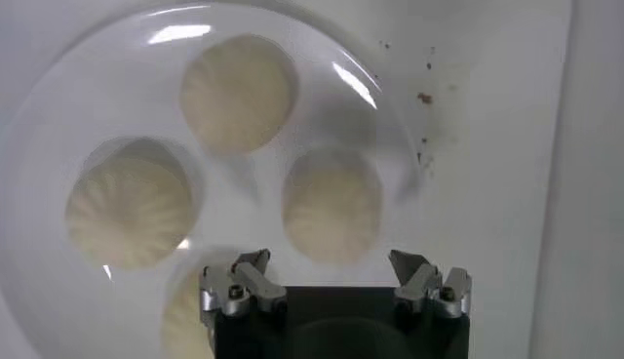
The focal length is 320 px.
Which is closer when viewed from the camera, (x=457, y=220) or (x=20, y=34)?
(x=20, y=34)

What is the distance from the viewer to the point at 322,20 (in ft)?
0.865

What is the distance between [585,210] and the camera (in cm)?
28.7

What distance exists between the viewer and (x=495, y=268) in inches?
12.22

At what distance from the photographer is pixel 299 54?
25.2 cm

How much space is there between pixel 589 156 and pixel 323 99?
0.815 feet

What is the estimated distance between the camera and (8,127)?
0.215m

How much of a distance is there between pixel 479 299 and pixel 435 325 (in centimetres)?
20.7

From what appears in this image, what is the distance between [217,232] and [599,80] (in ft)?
1.202

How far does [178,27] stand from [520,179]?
1.069 ft

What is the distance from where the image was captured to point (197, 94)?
24.7 centimetres

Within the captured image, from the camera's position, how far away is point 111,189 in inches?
9.54

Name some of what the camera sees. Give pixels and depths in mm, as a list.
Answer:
- baozi [331,202]: 274 mm

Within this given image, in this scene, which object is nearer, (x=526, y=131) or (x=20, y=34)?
(x=20, y=34)

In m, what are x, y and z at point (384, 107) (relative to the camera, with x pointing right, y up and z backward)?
(0.059, 0.062, -0.273)

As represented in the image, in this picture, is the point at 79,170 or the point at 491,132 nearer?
the point at 79,170

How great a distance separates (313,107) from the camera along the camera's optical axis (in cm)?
26.2

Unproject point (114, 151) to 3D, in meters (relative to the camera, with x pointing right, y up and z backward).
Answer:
(-0.152, 0.022, -0.240)
